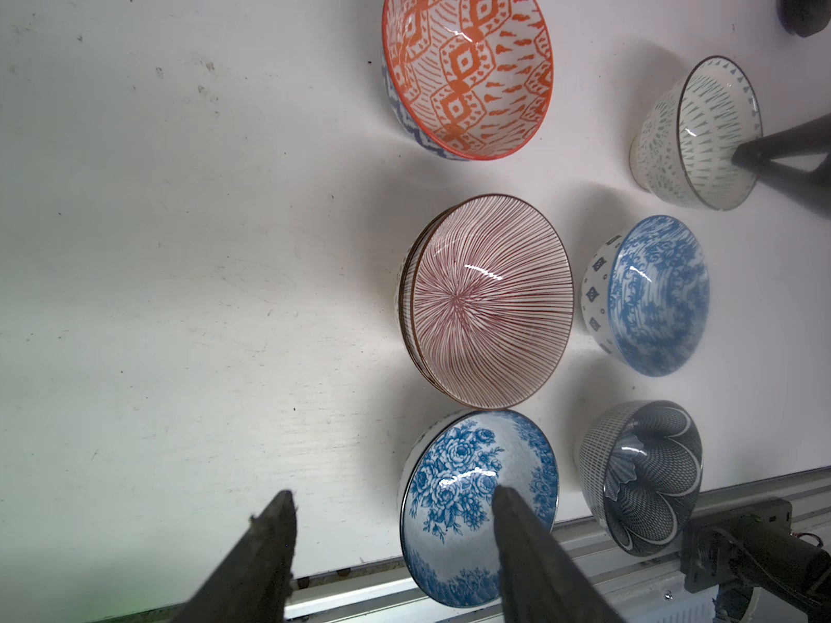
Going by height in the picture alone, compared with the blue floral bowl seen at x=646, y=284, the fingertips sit lower.
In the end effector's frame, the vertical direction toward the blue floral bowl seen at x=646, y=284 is down.
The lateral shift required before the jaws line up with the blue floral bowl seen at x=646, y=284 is 23 cm to the right.
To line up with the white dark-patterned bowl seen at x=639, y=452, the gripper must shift right.
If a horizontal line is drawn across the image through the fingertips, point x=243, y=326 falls above it.
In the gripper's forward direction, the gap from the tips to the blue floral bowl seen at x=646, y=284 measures 23 cm.
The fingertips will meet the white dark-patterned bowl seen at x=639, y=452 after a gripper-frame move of 22 cm to the right, 17 cm down and 17 cm forward.
